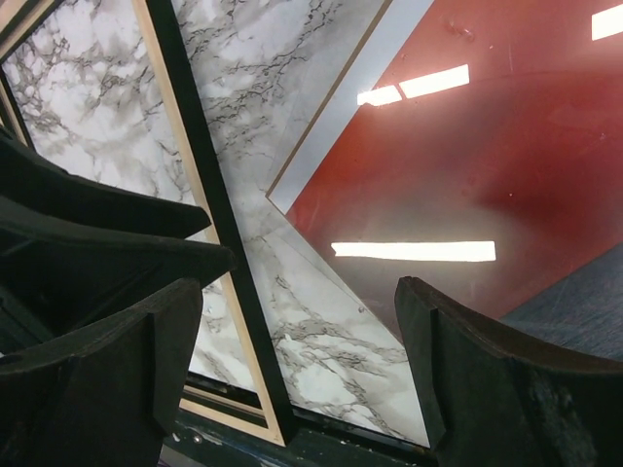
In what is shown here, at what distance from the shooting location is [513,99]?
0.165m

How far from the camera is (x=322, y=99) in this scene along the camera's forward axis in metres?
0.224

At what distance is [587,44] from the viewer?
146mm

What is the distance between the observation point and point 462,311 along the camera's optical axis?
10.3 centimetres

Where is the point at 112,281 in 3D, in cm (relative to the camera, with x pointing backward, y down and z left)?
(-16.8, 2.0, 8.9)

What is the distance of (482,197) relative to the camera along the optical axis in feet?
0.608

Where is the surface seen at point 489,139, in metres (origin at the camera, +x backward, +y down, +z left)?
(-0.175, -0.044, -0.081)

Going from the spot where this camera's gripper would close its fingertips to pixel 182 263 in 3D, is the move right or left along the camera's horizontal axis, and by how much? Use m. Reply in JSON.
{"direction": "left", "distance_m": 0.057}

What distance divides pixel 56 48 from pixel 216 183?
234 mm

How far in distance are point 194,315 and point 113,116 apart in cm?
28.7

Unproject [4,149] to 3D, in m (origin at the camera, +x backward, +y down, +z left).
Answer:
(-0.183, -0.042, 0.150)

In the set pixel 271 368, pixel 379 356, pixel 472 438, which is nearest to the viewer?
pixel 472 438

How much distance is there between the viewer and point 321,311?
283mm

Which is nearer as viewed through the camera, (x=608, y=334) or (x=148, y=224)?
(x=608, y=334)

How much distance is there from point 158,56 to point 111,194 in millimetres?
110

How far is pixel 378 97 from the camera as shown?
0.198 metres

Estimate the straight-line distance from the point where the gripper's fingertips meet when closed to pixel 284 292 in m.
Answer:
0.152

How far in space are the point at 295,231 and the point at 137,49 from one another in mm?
194

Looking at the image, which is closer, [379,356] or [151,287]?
[151,287]

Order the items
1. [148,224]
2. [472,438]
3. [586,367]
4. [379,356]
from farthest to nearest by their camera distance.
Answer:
[379,356], [148,224], [472,438], [586,367]

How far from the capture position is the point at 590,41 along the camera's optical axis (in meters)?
0.145

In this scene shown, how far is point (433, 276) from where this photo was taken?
213 millimetres

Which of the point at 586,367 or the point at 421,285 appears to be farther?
the point at 421,285

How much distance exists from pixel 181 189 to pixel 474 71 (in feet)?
0.808

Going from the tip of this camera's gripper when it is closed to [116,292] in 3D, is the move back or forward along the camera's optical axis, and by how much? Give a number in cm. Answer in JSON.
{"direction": "forward", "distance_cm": 2.0}

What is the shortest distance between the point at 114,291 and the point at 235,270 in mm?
134

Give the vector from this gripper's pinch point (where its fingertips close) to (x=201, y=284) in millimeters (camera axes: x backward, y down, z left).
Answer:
(-43, 5, 50)
